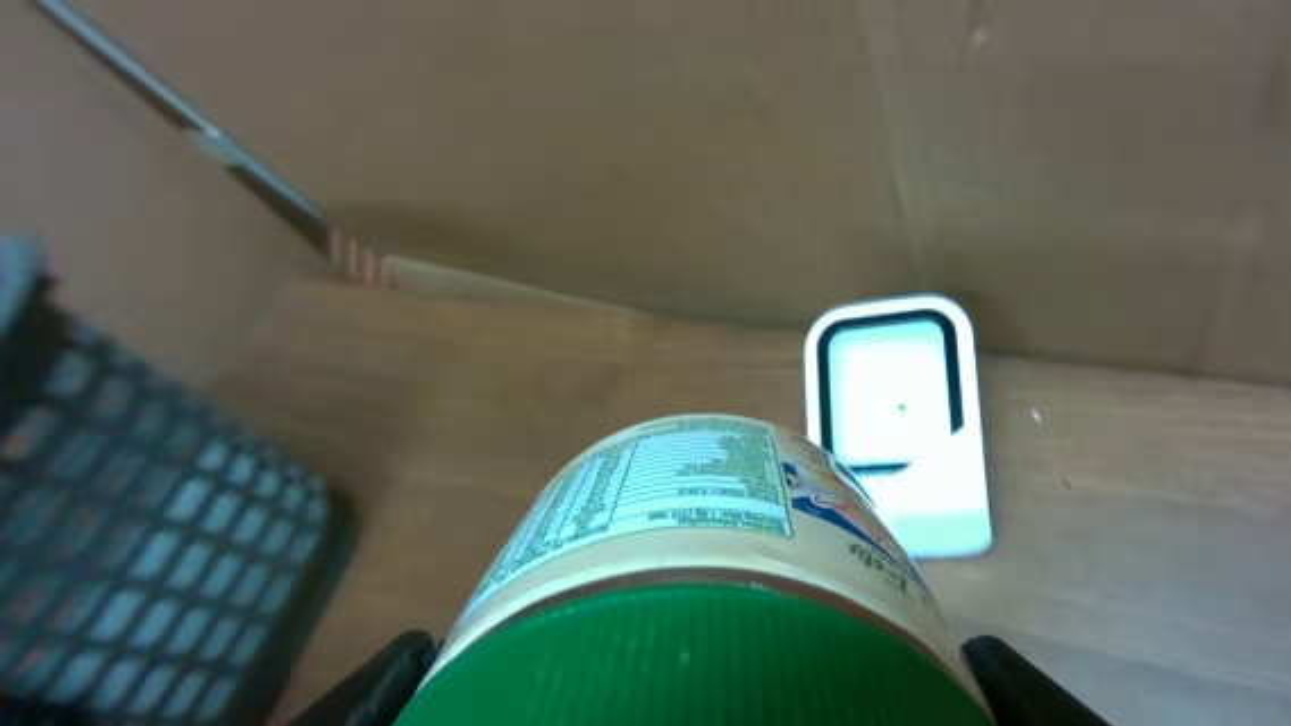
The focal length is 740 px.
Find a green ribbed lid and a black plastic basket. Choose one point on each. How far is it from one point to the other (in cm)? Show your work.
Green ribbed lid: pixel (668, 699), depth ≈ 5.8 cm
Black plastic basket: pixel (178, 534), depth ≈ 44.8 cm
Offset across the image ≈ 33.4 cm
Depth offset = 44.8 - 5.8 = 39.0 cm
Straight-line distance = √(offset across the image² + depth offset²) = √(33.4² + 39.0²) = 51.3 cm
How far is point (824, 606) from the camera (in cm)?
7.1
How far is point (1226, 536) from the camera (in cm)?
36.0
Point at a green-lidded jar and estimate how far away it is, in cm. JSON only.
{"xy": [697, 665], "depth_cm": 6.2}
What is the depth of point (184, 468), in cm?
45.1
